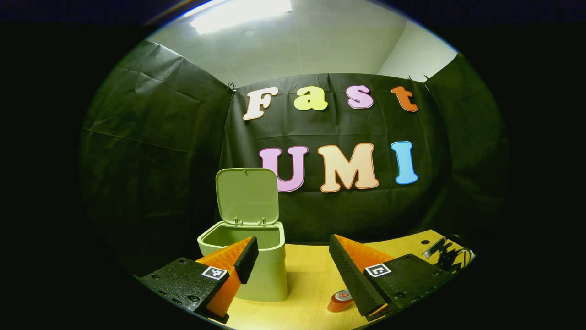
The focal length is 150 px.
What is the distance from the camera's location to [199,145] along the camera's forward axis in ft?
2.443

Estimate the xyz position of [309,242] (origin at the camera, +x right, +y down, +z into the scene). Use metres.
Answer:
(0.101, 0.524, 0.763)

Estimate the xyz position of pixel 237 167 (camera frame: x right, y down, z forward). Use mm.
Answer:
(-376, 5, 930)

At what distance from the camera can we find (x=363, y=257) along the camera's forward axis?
3.26 inches

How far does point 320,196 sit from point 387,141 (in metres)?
0.545

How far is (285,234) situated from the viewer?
0.805m

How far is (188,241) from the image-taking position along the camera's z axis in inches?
22.72

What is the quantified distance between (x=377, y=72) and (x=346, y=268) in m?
2.583

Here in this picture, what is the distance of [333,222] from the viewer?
745 millimetres

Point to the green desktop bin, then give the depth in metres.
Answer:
(256, 270), 0.229 metres

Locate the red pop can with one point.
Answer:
(341, 301)

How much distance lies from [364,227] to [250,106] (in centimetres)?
119.2

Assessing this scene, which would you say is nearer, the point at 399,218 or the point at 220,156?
the point at 399,218

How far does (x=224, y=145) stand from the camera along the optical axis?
98.0cm

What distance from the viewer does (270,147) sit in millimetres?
885

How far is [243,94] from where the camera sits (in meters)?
1.004

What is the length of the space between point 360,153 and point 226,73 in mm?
2387

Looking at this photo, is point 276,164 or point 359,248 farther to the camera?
point 276,164
